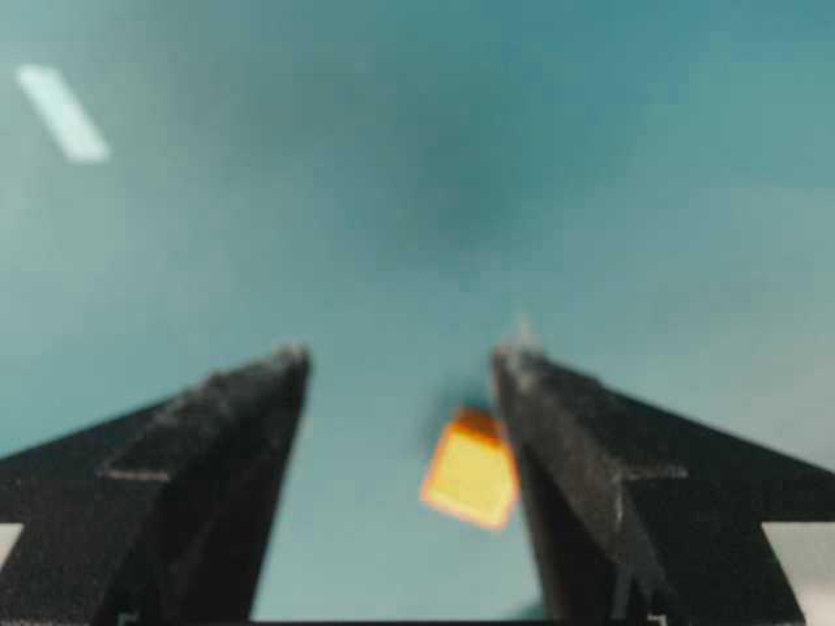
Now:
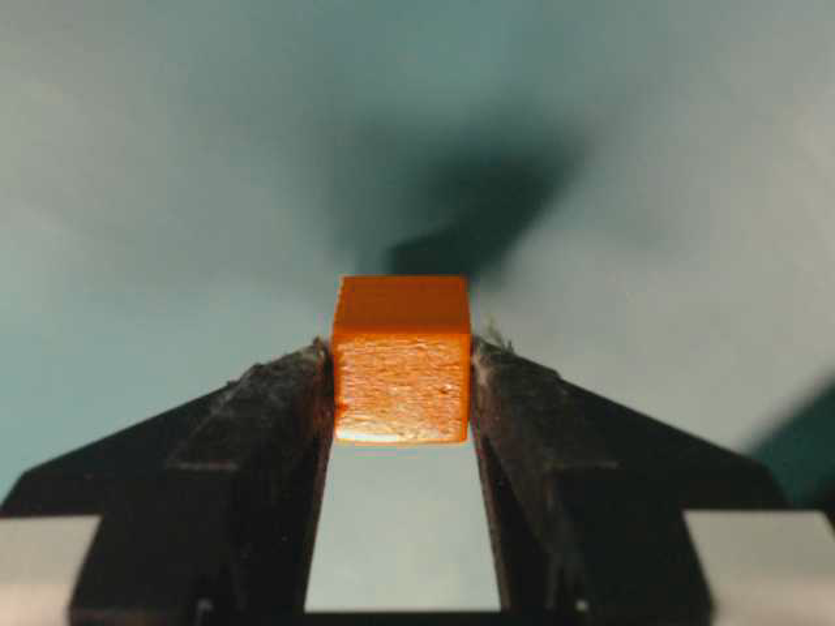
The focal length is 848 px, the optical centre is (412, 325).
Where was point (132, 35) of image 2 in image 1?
[327, 130]
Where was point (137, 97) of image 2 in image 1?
[316, 165]
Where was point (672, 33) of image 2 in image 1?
[646, 219]
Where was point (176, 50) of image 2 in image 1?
[350, 145]
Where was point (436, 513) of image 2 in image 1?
[413, 501]
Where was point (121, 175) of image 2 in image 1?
[289, 208]
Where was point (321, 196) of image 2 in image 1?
[406, 256]
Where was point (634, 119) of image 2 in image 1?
[612, 265]
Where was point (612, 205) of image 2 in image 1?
[586, 315]
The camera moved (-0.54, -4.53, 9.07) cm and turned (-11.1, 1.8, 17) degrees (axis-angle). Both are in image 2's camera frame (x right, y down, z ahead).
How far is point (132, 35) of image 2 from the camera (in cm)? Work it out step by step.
Match in image 1: (327, 130)
Lens distortion: small
With the camera's turn undone = (327, 130) rotated by (11.1, -1.8, -17) degrees = (212, -11)
Shift in x = 212 - 132 = 80 px
Pixels from centre = 212 - 412 = -200 px
Depth = (focal length * move right - pixels from centre * move ahead) / shift = (848 * (-0.54) - (-200) * 9.07) / 80 = (-457.92 - (-1814)) / 80 = 1356.08 / 80 = 17.0 cm
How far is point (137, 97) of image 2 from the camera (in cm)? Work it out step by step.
Match in image 1: (316, 165)
Lens distortion: small
With the camera's turn undone = (316, 165) rotated by (11.1, -1.8, -17) degrees = (213, 30)
Shift in x = 213 - 137 = 76 px
Pixels from centre = 213 - 412 = -199 px
Depth = (focal length * move right - pixels from centre * move ahead) / shift = (848 * (-0.54) - (-199) * 9.07) / 76 = (-457.92 - (-1804.93)) / 76 = 1347.01 / 76 = 17.7 cm
